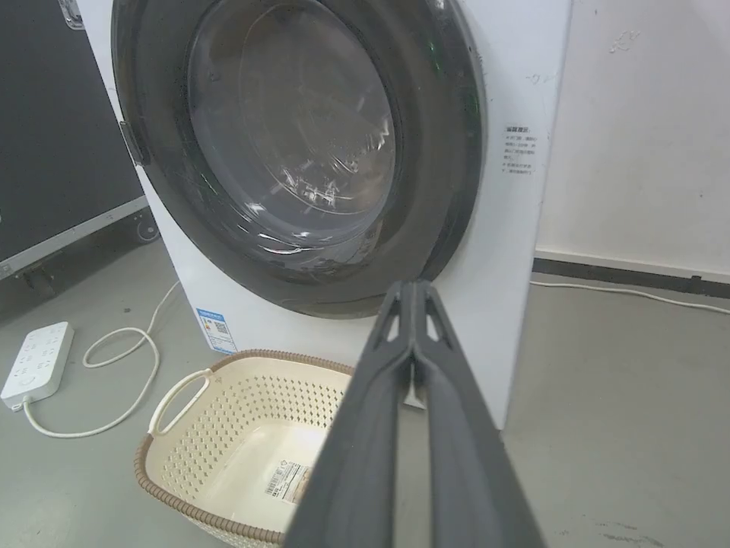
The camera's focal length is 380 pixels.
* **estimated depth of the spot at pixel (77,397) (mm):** 812
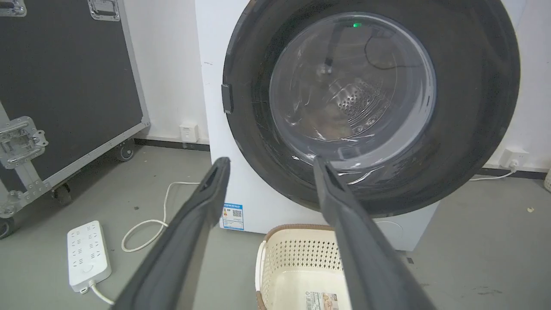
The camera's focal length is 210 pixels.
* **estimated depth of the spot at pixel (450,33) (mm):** 341
